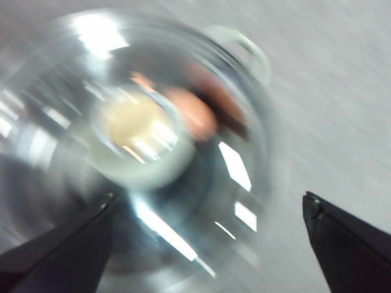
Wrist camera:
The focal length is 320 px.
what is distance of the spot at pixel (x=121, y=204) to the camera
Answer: ~32.2 centimetres.
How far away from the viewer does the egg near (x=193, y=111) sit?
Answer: ~31.9 centimetres.
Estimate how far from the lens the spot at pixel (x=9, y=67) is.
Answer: ~26.2 centimetres.
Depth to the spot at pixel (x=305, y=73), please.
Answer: ~45.2 centimetres.
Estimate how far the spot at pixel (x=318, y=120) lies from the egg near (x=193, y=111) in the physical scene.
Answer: ~21.0 centimetres.
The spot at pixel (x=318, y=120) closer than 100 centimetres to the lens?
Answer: Yep.
